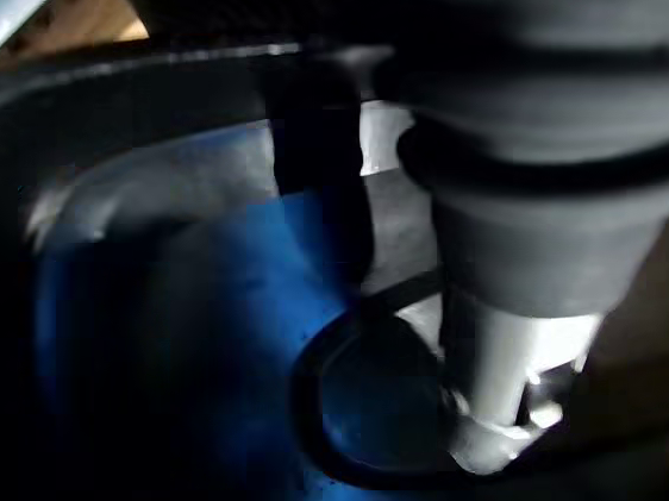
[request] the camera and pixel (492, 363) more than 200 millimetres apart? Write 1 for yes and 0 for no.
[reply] 0
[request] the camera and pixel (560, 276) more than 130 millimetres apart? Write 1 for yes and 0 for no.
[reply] 0
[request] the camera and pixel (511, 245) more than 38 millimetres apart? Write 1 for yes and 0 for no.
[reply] 1
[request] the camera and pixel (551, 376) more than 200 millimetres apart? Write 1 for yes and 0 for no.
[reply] 0
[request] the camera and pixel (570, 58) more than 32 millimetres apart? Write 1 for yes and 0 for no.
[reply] 1
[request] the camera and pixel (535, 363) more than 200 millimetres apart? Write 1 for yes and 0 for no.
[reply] 0
